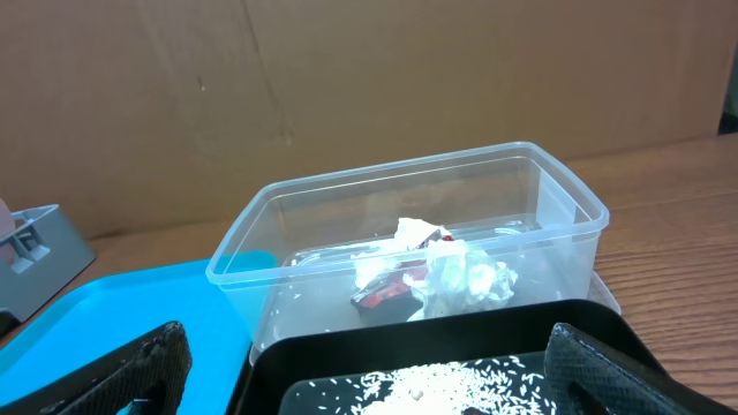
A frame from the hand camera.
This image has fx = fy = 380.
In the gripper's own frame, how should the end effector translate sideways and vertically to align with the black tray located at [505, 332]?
108 mm right, 139 mm down
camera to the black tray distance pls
290 mm
